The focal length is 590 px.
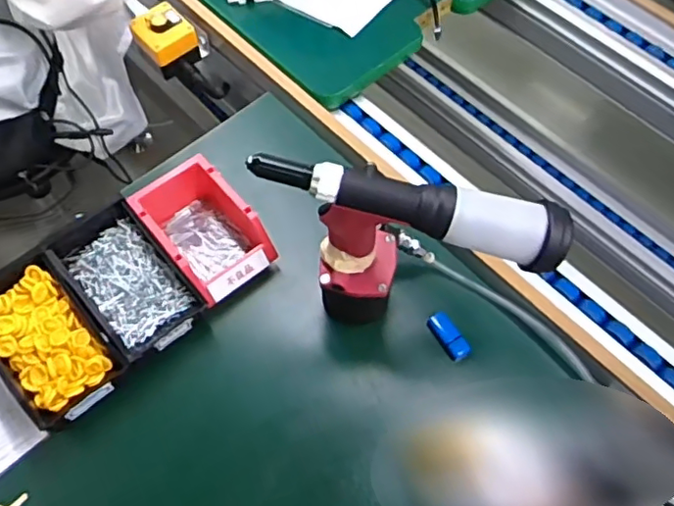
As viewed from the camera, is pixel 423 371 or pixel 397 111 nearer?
pixel 423 371

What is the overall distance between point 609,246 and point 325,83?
0.672m

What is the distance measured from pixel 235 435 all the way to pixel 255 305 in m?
0.157

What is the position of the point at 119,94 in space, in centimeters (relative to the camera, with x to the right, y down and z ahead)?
(-38.4, -27.9, 103.5)

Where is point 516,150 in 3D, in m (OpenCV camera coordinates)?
(0.383, -0.218, 1.253)

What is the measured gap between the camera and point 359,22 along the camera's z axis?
93.3cm

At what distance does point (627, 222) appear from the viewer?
117.2 centimetres

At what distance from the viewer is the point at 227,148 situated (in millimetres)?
852

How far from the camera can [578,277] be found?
53.70 inches

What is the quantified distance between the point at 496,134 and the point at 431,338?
0.722 m

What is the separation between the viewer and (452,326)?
0.684 metres

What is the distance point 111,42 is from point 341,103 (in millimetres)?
491

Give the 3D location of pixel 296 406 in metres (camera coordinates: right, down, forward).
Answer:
(-0.047, 0.177, 0.678)

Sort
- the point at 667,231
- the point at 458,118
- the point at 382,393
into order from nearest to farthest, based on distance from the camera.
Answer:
the point at 382,393 → the point at 667,231 → the point at 458,118

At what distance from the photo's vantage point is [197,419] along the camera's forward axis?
2.165 ft

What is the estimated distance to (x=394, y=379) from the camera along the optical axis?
0.691 meters

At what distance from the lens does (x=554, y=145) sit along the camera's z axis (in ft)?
4.130

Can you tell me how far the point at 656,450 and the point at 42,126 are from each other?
90.5 centimetres

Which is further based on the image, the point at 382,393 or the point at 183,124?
the point at 183,124

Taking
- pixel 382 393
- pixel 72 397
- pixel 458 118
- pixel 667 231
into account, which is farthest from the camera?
pixel 458 118

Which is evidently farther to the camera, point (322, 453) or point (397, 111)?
point (397, 111)

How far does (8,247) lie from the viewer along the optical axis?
1562 mm

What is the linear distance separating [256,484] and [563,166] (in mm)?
939
